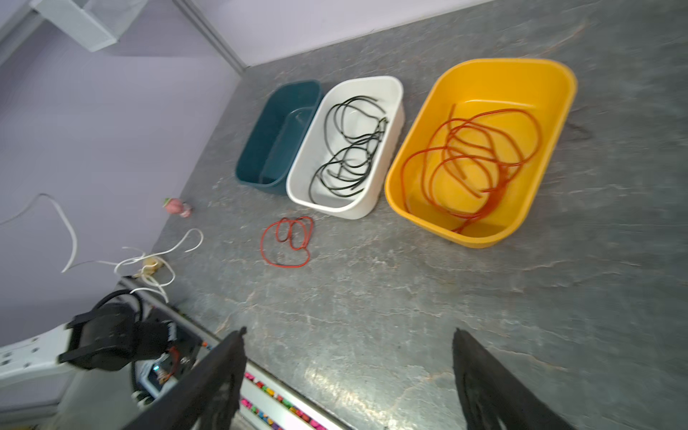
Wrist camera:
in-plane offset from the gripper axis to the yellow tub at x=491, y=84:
right 22 cm, then up 8 cm
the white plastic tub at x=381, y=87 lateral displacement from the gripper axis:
right 6 cm
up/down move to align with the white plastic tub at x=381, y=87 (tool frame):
up 7 cm
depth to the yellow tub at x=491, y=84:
36 cm
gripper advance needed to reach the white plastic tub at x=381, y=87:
41 cm
